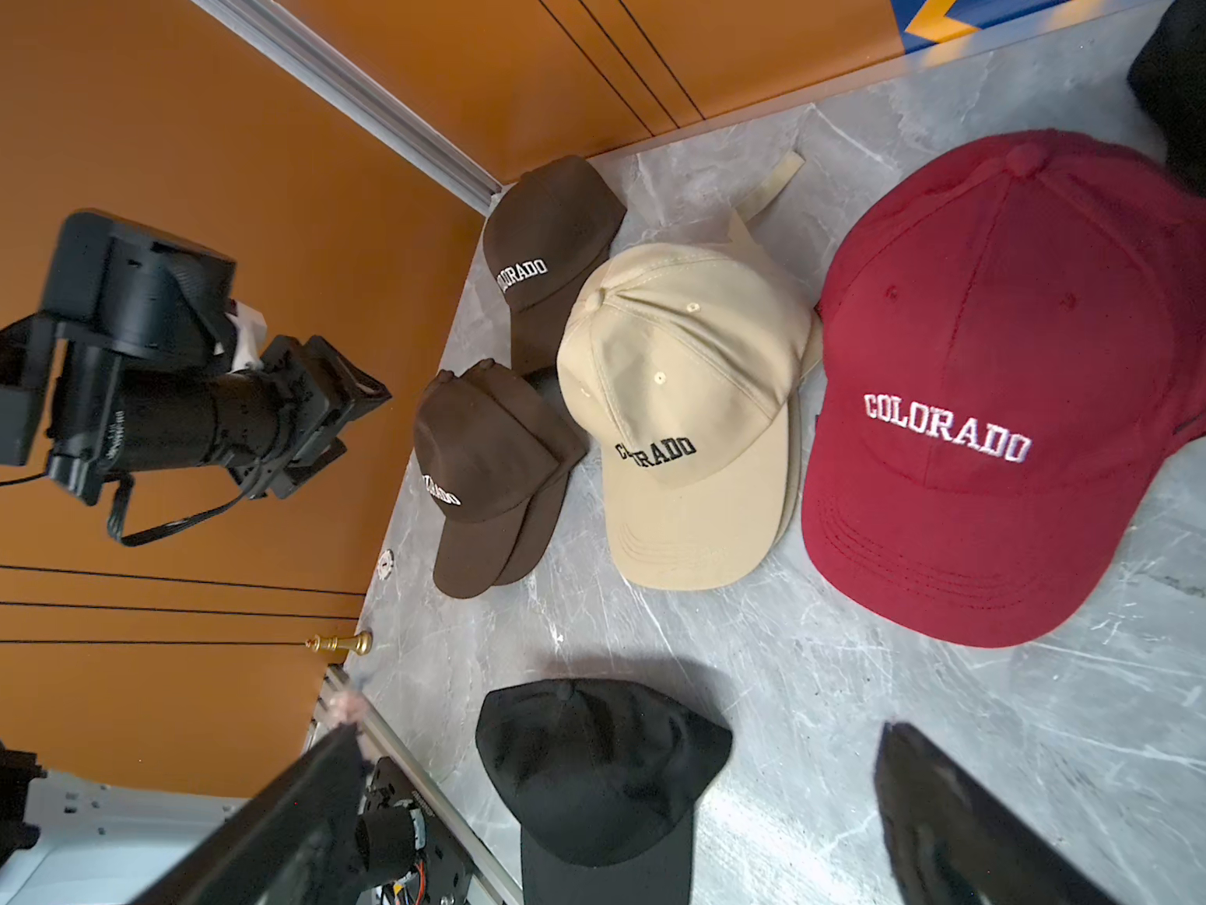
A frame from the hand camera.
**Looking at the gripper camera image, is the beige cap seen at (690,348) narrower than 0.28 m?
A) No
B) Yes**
B

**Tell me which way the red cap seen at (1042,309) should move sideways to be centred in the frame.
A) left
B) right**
A

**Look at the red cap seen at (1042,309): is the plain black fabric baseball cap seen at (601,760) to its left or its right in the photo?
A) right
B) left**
B

